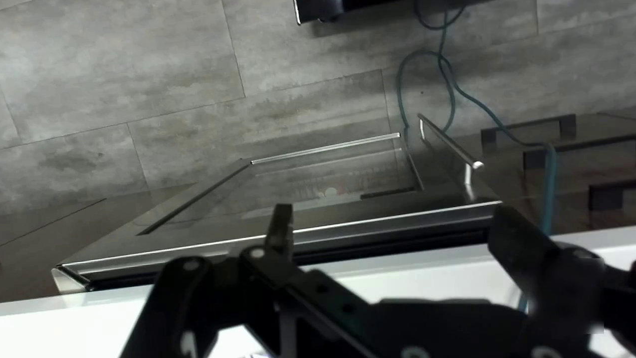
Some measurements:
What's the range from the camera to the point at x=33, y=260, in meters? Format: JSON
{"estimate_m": 0.81}

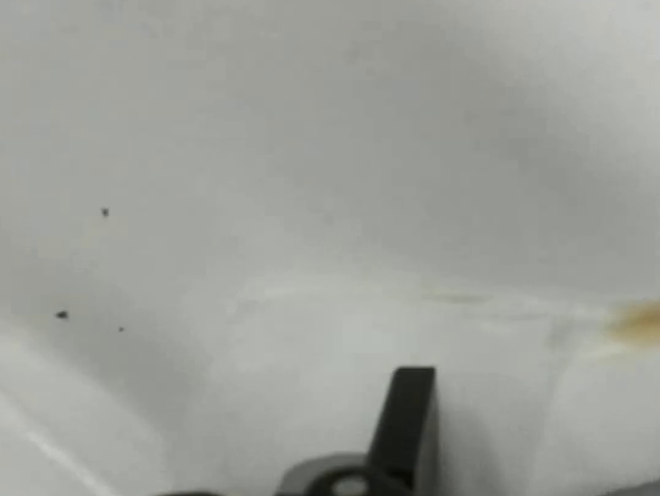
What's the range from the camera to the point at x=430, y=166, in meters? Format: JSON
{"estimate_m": 0.17}

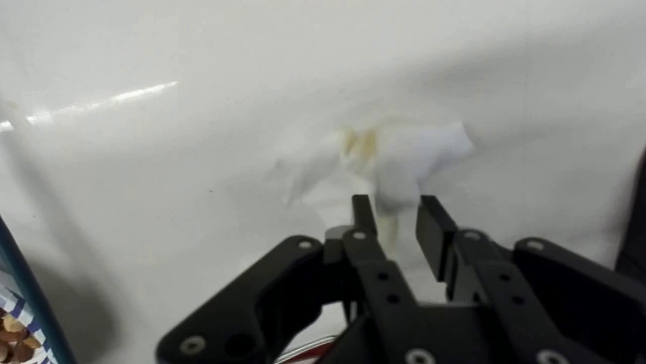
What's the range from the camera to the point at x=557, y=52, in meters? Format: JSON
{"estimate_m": 0.19}

